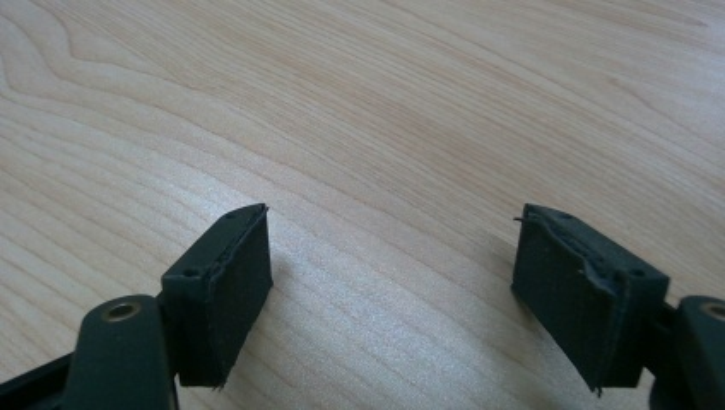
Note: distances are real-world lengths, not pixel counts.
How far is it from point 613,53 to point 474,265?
4.53 inches

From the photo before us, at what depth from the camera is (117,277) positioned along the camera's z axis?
0.105 m

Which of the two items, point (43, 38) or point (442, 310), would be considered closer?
point (442, 310)

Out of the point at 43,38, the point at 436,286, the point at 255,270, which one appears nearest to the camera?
the point at 255,270

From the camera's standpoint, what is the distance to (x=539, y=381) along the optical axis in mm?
92

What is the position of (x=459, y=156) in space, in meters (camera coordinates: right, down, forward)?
(0.033, -0.016, 0.126)

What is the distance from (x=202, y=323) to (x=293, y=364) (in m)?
0.039

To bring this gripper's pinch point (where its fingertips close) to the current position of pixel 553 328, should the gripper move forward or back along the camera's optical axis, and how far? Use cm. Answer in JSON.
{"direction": "back", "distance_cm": 3.7}

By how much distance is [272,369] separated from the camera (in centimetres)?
9.4

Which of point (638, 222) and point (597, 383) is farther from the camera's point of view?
point (638, 222)

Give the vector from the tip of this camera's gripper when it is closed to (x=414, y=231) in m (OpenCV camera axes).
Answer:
(0.007, 0.002, 0.000)

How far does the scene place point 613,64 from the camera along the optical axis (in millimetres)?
148

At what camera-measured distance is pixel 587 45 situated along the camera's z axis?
0.153m

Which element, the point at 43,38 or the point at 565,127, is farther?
the point at 43,38

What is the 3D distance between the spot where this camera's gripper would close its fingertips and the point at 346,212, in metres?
0.015

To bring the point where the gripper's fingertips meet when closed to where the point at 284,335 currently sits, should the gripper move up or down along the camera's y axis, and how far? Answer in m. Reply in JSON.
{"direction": "down", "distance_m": 0.028}

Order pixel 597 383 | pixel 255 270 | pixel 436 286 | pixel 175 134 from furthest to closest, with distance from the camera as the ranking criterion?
pixel 175 134, pixel 436 286, pixel 255 270, pixel 597 383

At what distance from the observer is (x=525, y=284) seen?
9.3 cm

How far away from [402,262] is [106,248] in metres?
0.087

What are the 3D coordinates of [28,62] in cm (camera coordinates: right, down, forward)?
(-13.5, -5.8, 15.0)

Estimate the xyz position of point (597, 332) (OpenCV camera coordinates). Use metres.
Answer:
(0.039, 0.021, 0.061)

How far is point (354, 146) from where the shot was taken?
0.128 metres

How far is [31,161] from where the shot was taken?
0.125 meters

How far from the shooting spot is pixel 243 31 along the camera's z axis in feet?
0.521

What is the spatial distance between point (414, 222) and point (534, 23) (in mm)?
114

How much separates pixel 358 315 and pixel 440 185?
49 millimetres

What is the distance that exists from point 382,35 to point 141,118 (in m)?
0.100
